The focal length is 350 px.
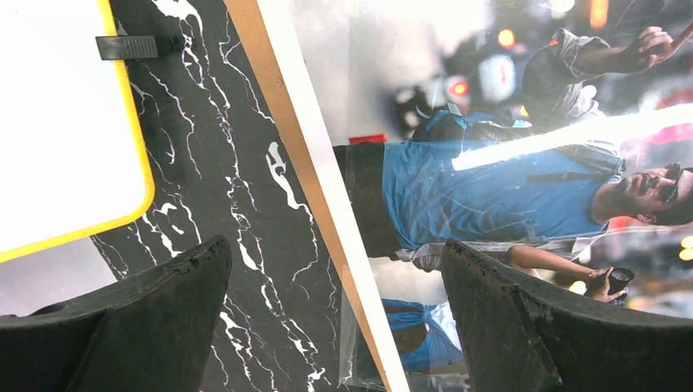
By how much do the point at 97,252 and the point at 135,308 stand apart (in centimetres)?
31.0

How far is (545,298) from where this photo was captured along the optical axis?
0.081 metres

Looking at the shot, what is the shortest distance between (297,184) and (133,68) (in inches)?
5.50

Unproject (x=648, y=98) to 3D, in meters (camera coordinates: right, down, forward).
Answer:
(0.166, -0.055, 0.188)

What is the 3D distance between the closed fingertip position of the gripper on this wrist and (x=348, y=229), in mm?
110

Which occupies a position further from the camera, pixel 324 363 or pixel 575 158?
pixel 324 363

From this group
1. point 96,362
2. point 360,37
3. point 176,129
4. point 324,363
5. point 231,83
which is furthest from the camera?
point 324,363

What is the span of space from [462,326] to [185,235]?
9.72 inches

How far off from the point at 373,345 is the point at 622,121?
0.775 feet

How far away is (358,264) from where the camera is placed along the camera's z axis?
0.269 m

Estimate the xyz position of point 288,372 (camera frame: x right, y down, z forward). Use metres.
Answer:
(-0.050, 0.170, 0.346)

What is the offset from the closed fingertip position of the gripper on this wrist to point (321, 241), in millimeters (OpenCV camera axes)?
(-12, 14, 123)

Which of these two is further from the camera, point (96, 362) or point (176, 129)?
point (176, 129)

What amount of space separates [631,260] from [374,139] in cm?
18.4

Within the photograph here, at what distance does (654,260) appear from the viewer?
22.3cm

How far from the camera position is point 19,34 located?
18.6 cm

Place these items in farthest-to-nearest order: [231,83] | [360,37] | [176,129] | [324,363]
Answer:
[324,363] → [176,129] → [231,83] → [360,37]

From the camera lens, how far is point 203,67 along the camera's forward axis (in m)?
0.233

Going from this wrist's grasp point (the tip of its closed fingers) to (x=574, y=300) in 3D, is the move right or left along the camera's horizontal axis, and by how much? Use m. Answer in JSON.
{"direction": "right", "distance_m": 0.057}

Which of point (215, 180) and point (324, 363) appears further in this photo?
point (324, 363)

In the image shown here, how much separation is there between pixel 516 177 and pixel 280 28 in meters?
0.170

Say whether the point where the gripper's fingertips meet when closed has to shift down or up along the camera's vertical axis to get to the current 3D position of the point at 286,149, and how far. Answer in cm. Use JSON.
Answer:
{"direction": "up", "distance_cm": 5.2}

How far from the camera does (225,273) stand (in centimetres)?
14.3

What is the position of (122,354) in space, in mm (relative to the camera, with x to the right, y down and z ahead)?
(-47, 34, 75)

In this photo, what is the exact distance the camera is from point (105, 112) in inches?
8.79

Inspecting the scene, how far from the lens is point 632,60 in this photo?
0.183 m

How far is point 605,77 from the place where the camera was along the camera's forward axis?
188 millimetres
